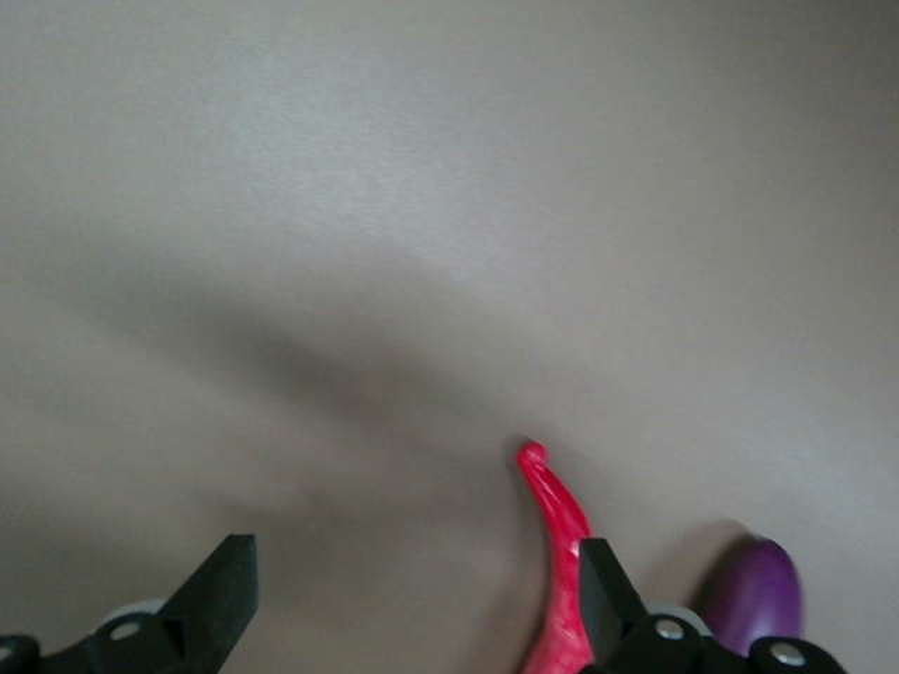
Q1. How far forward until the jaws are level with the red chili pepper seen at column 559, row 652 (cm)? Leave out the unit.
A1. 5.9

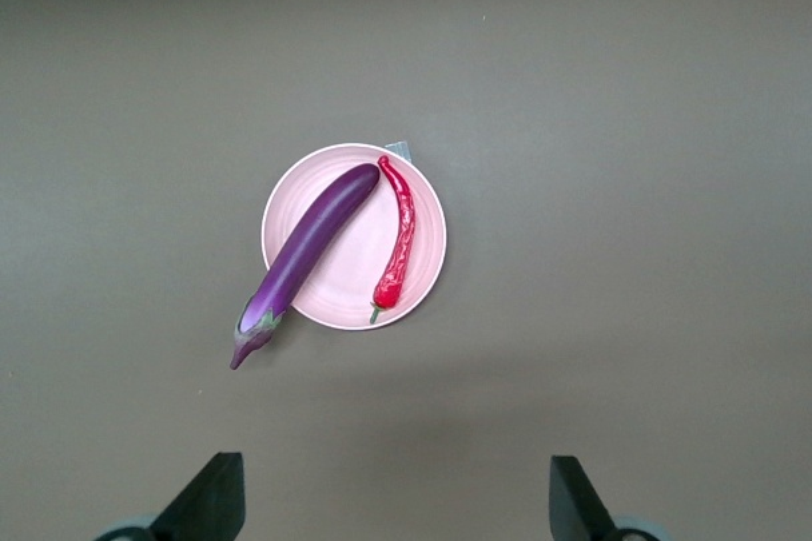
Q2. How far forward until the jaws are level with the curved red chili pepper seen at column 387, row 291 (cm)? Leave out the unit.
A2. 38.8

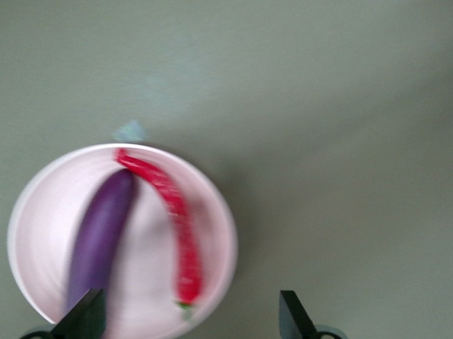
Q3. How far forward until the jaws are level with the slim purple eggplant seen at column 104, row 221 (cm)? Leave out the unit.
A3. 9.0

